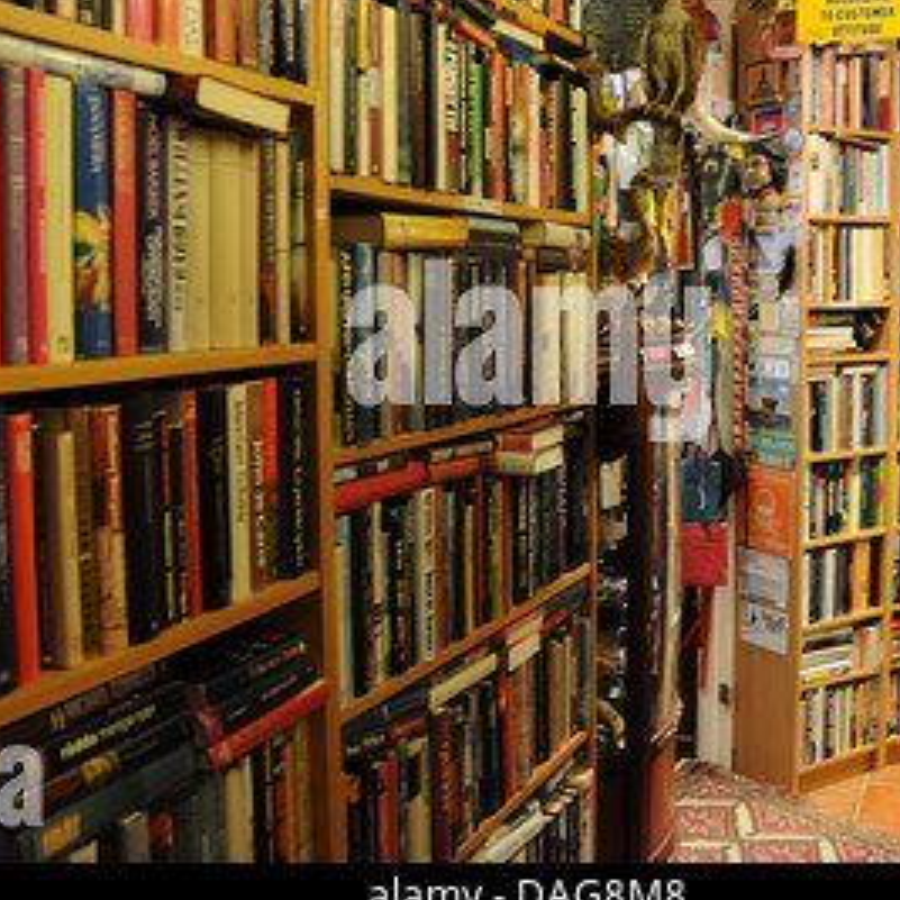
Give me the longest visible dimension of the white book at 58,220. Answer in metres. 0.23 m
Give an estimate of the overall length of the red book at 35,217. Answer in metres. 0.23 m
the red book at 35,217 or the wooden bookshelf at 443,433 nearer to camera The red book
